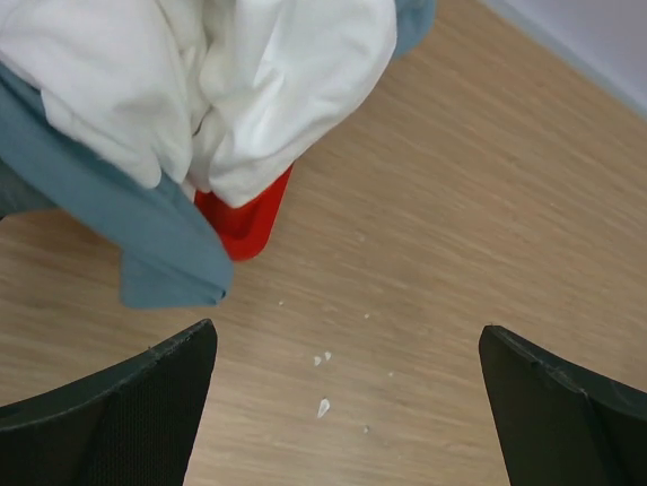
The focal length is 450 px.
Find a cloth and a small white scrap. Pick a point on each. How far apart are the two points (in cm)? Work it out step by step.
Cloth: at (216, 90), depth ≈ 22.8 cm
Small white scrap: at (323, 407), depth ≈ 38.4 cm
Gap across the image ≈ 21.4 cm
Depth gap = 38.4 − 22.8 = 15.6 cm
Total distance = √(gap across the image² + depth gap²) = √(21.4² + 15.6²) = 26.5 cm
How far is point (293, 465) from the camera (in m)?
0.369
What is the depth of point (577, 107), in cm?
55.8
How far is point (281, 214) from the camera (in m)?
0.384
